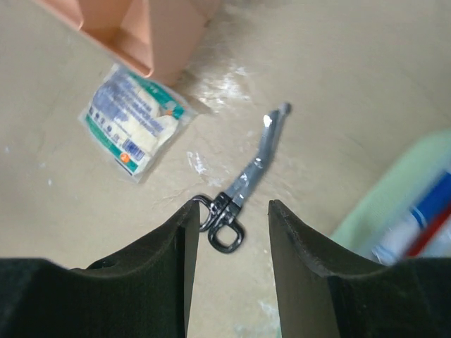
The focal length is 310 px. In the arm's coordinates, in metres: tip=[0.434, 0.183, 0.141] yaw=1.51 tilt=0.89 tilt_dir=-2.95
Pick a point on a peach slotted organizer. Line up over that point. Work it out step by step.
Peach slotted organizer: pixel (149, 31)
Where the gripper would land: (276, 184)
Gap right in the picture ≈ -0.080 m
Gap up in the picture ≈ 0.113 m
Picture right, in the arm's axes = (cos(yaw), sin(yaw)) = (cos(1.51), sin(1.51)) = (0.061, 0.998)
Picture up, in the arm's axes = (-sin(yaw), cos(yaw)) = (-0.998, 0.061)
Move = gap right × picture right + gap up × picture up = -0.080 × (0.061, 0.998) + 0.113 × (-0.998, 0.061) = (-0.118, -0.073) m
Goal = tip + move = (0.434, 0.183) + (-0.118, -0.073) = (0.316, 0.110) m
Distance to move = √((-0.118)² + (-0.073)²) = 0.139 m
Lined up to begin with (within 0.02 m)? 0.139 ≥ 0.02, so no
